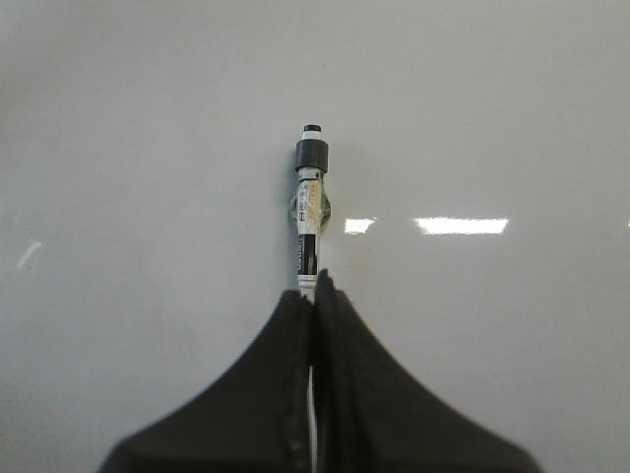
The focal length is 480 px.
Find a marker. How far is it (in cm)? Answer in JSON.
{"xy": [309, 204], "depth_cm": 34.2}
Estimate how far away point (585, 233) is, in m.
0.36
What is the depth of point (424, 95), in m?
0.38
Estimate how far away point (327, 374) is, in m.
0.09
